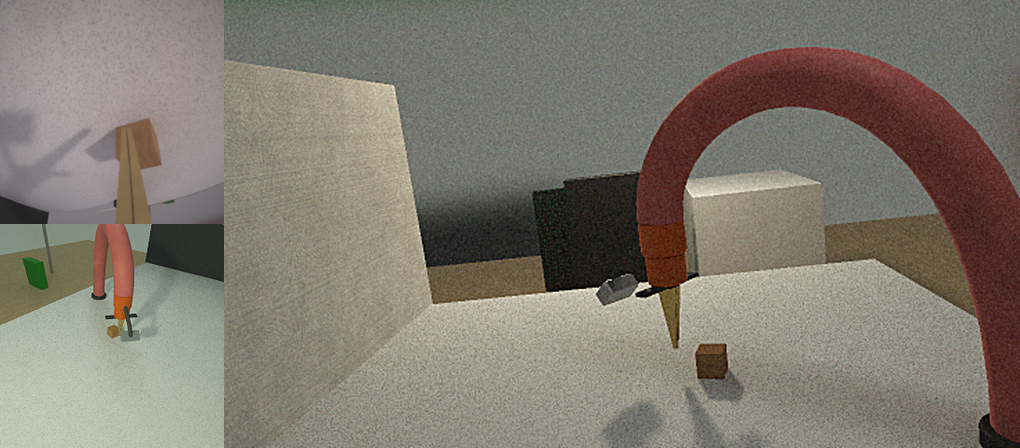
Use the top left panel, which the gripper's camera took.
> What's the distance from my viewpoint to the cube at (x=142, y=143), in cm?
Its depth is about 14.0 centimeters.
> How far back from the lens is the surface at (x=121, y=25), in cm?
It's roughly 9.2 centimeters from the lens.
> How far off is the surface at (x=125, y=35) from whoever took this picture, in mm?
Close to 97 millimeters.
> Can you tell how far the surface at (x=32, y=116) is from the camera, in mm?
Depth: 157 millimeters.
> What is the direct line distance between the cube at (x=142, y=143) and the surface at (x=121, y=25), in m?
Looks like 0.102 meters.
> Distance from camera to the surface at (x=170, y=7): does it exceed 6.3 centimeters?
yes
